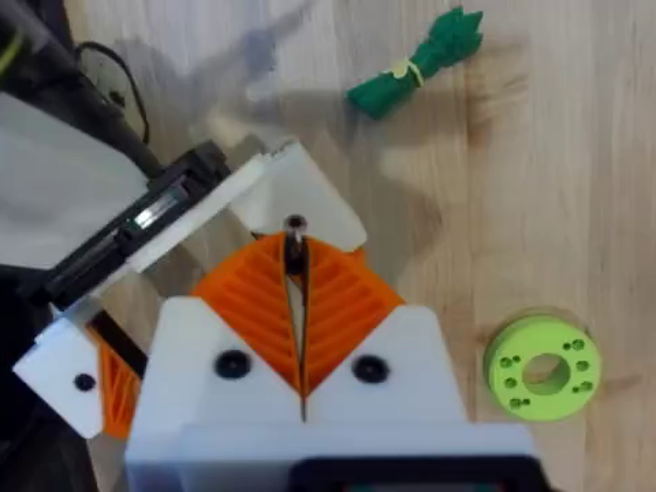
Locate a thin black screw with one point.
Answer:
(295, 246)

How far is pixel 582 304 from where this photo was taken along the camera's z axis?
1.388 ft

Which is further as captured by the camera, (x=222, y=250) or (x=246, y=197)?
(x=222, y=250)

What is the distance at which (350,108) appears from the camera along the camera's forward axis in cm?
37.8

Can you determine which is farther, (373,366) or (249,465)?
(373,366)

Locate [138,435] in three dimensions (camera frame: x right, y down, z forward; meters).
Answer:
(-0.039, 0.039, 0.102)

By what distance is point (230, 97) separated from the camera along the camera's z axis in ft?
1.227

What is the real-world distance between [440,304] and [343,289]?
0.285 metres

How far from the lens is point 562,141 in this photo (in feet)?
1.273

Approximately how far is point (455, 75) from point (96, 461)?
46.2cm

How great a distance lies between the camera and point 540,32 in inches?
14.45

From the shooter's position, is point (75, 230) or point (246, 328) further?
point (75, 230)

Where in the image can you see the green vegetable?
(418, 62)

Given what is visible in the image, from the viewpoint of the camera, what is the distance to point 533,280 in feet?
1.368

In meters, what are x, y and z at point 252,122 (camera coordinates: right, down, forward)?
(-0.059, -0.095, 0.379)

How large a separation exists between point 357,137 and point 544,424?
0.983 feet

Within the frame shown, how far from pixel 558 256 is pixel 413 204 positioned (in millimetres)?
124

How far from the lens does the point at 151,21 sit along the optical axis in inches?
14.11

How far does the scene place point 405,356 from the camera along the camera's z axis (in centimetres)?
12.7
